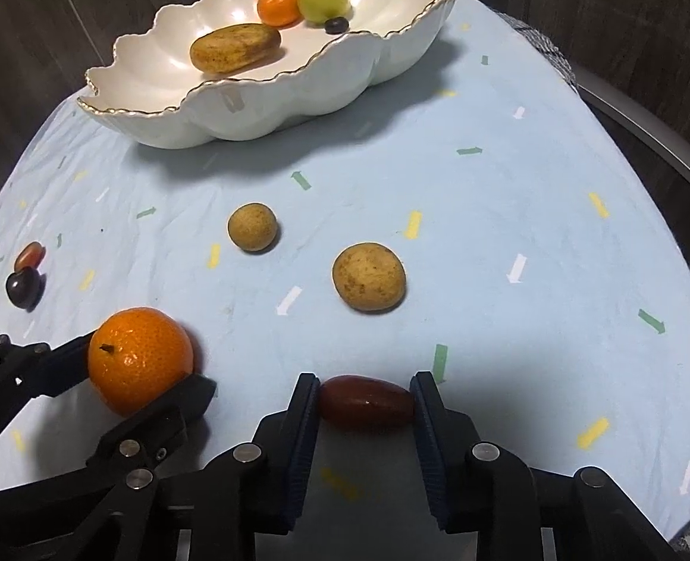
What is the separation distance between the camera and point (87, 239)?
20.5 cm

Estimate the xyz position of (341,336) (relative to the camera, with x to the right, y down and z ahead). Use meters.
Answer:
(-0.001, 0.022, 0.142)

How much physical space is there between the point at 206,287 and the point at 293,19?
28.0 centimetres

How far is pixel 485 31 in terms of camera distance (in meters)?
0.24

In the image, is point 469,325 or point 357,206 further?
point 357,206

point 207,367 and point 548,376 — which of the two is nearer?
point 548,376

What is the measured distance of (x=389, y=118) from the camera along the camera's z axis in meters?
0.20

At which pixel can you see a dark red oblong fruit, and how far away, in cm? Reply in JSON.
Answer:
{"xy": [367, 402], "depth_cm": 11.1}

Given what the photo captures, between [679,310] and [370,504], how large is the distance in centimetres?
15.5

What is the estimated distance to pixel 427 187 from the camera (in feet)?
0.56

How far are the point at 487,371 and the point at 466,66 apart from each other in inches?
8.48

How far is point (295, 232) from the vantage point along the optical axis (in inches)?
6.80

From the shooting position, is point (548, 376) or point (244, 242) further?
point (244, 242)

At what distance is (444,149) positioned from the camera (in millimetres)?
182

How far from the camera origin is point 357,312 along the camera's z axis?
0.479 feet

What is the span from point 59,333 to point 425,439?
210 mm

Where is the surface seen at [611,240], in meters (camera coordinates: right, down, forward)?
(0.123, -0.019, 0.137)

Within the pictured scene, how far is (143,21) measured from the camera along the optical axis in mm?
393
